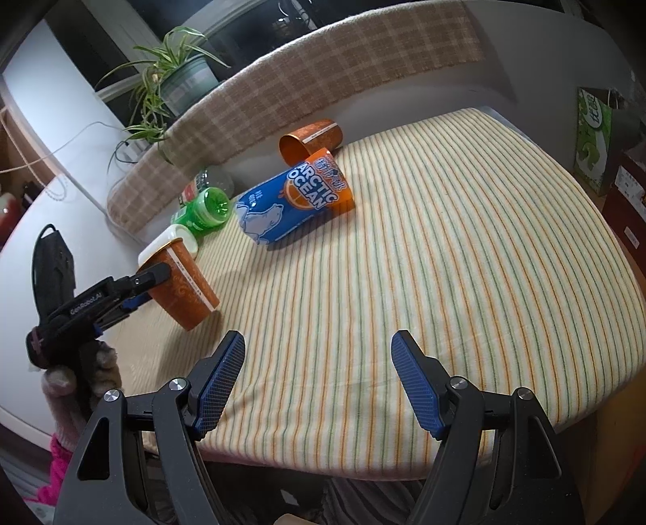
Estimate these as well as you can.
Q: Could you estimate how far the spot at column 271, row 69 is from the camera? No need to be exact. Tell me briefly.
A: Depth: 12 inches.
Q: Given the spot at column 316, row 98 and the spot at column 217, row 295, return the one closer to the camera. Answer in a sentence.
A: The closer one is the spot at column 217, row 295.
Q: Looking at this photo, what's the depth of the spot at column 190, row 184? No need to be exact. Tell me briefly.
A: Around 17 inches.
Q: From the camera, how far is the spot at column 287, row 107? No need to be exact. Answer in a sentence.
A: I'd estimate 14 inches.
Q: Give me the range from the camera to the spot at column 161, row 185. No need to be exact. Tell me briefly.
A: Maybe 18 inches.
Q: Tell me the distance between the camera and the spot at column 368, row 383. No need to be exact. Answer in a sentence.
A: I'd say 6 inches.
Q: Estimate how far the spot at column 161, row 185 lies from the spot at column 316, row 98 in the physical scene. No need to be exact. Tell me briefly.
A: Somewhere around 15 inches.
